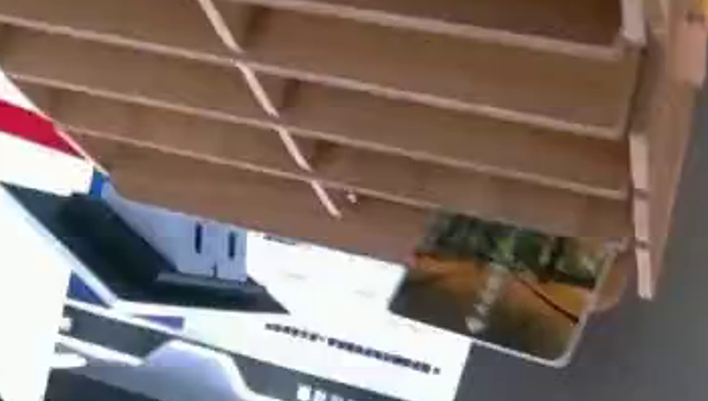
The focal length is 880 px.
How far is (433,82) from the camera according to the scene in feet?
0.687

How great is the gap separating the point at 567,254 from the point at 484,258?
0.077 feet

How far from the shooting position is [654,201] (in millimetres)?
216

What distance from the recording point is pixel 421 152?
23.5 cm

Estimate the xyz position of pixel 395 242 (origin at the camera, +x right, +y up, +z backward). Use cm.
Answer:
(1.4, -1.4, -28.6)

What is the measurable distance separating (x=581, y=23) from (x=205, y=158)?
17.2cm

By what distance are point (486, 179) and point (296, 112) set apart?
5.5 cm

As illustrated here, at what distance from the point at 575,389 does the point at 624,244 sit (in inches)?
3.69

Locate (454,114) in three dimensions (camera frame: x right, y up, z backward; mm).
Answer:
(27, 22, -233)

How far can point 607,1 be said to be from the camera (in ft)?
0.566

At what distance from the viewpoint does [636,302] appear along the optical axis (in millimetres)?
310

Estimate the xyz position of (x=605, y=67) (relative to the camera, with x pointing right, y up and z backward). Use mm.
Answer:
(56, 29, -192)

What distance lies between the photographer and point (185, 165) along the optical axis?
0.320 m

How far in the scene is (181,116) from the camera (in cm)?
29.8

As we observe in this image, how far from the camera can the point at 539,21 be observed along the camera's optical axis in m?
0.177

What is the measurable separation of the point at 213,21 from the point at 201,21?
1.5 centimetres

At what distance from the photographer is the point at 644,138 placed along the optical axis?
188mm

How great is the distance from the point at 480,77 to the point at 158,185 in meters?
0.157
